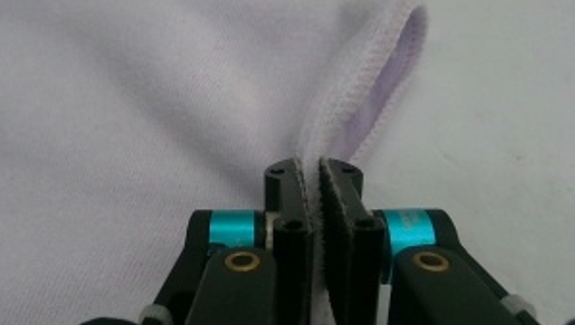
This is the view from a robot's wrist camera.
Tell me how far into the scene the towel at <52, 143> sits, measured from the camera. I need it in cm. Approximately 13.8 centimeters.
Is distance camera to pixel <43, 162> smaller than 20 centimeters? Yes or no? Yes.
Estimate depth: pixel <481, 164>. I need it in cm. Approximately 12.1 centimeters.
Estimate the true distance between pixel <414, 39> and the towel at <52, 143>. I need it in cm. Approximately 12.6 centimeters.
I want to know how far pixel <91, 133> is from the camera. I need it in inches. Approximately 5.4 inches.
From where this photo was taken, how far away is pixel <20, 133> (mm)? Approximately 141 millimeters.
